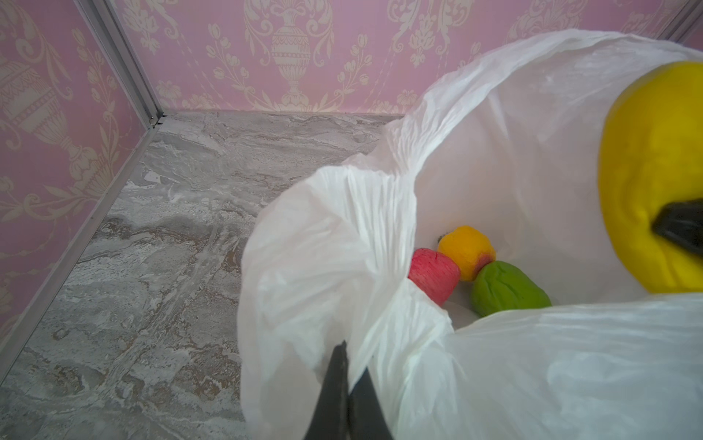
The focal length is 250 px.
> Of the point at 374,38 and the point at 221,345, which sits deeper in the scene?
point at 374,38
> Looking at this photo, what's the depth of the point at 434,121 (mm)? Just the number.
132
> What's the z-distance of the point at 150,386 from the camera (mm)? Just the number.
245
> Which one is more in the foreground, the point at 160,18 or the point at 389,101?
point at 160,18
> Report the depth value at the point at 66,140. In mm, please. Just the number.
382
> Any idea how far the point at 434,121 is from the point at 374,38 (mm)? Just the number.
495
